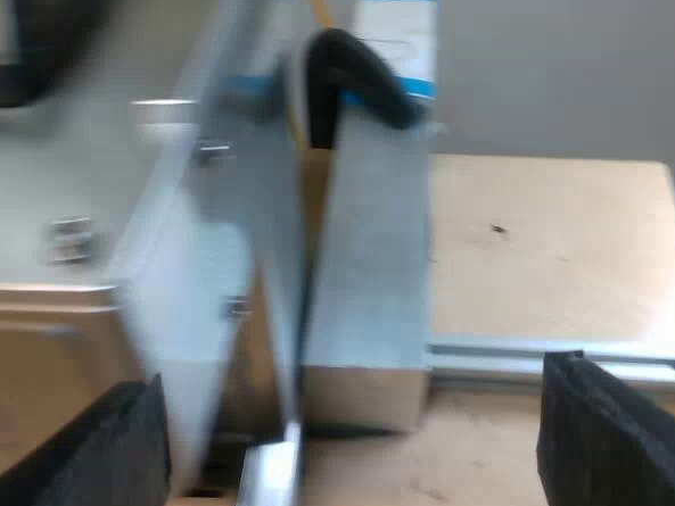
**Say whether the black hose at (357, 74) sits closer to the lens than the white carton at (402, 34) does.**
yes

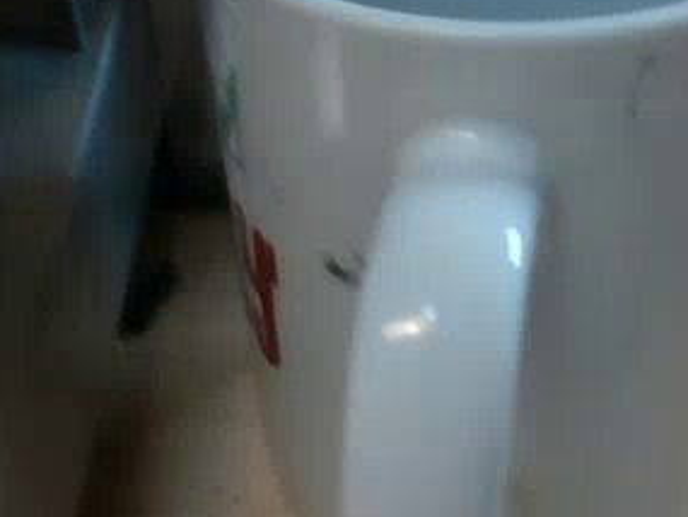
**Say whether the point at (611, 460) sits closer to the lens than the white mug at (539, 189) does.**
no

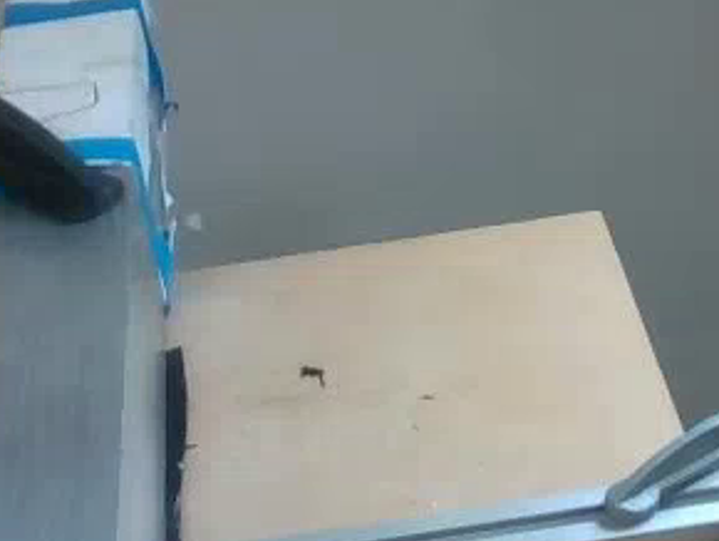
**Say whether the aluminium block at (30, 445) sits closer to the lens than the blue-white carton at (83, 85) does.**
yes

